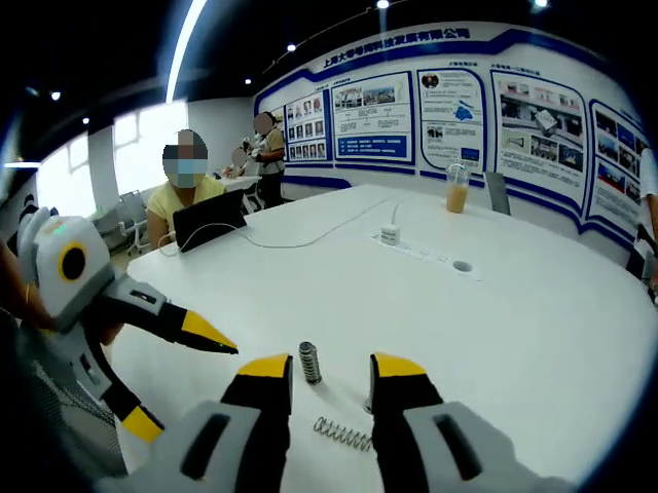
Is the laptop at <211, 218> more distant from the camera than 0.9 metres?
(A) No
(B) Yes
A
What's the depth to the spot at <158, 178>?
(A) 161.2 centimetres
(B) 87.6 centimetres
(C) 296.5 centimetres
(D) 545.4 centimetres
C
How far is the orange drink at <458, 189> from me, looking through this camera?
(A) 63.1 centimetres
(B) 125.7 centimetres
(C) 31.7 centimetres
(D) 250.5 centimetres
A
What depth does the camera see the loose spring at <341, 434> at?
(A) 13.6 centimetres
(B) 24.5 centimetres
A
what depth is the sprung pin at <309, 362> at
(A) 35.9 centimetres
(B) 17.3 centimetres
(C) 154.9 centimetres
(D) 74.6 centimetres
B
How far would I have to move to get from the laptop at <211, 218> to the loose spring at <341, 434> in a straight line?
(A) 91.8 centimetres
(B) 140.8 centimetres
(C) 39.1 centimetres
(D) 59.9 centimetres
D
